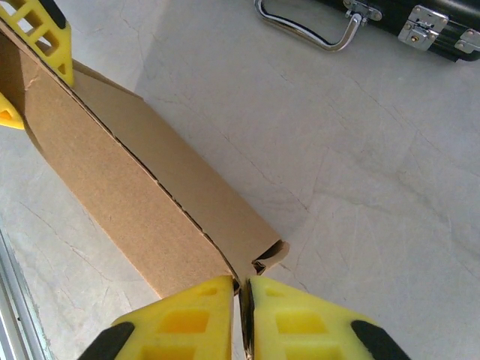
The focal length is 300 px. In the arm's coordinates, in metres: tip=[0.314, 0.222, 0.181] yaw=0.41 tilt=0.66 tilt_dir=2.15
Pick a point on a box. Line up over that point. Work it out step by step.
Box: at (112, 187)
Spot straight below the gripper: (266, 257)
Error right in the picture ≈ -0.067 m
Error up in the picture ≈ 0.042 m
Picture right, in the arm's axes = (cos(yaw), sin(yaw)) = (cos(0.41), sin(0.41)) = (0.917, 0.399)
Picture up, in the arm's axes = (-sin(yaw), cos(yaw)) = (-0.399, 0.917)
Move = error right × picture right + error up × picture up = -0.067 × (0.917, 0.399) + 0.042 × (-0.399, 0.917) = (-0.078, 0.012) m
New position = tip + move = (0.314, 0.222) + (-0.078, 0.012) = (0.236, 0.234) m
Length of the move = √((-0.078)² + 0.012²) = 0.079 m
Lined up to begin with (within 0.02 m)? 0.079 ≥ 0.02, so no
